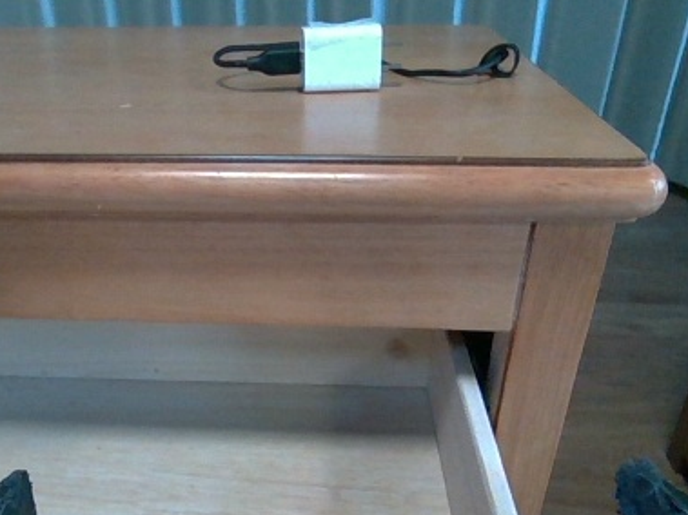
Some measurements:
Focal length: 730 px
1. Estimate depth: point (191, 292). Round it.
Close to 0.36 meters.
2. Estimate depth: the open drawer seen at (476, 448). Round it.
Close to 0.36 meters.
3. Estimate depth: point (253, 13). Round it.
Close to 1.53 meters.
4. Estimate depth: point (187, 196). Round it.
Close to 0.33 meters.
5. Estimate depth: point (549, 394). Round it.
Close to 0.40 meters.
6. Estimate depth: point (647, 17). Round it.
Close to 1.69 meters.
